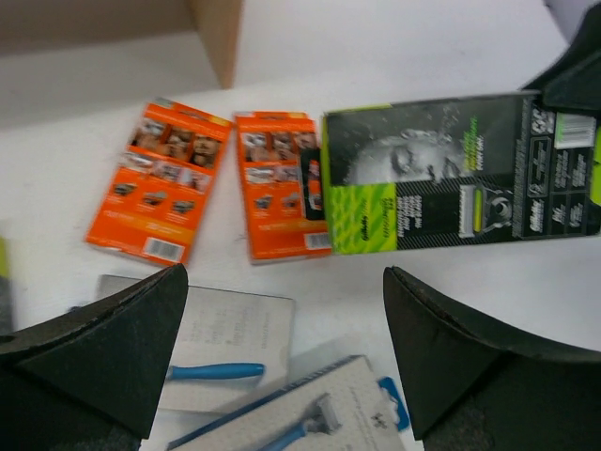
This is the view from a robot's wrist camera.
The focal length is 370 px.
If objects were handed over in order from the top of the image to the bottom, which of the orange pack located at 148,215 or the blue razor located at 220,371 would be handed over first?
The orange pack

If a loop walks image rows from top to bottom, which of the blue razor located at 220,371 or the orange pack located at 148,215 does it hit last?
The blue razor

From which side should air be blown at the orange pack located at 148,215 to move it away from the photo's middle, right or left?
Right

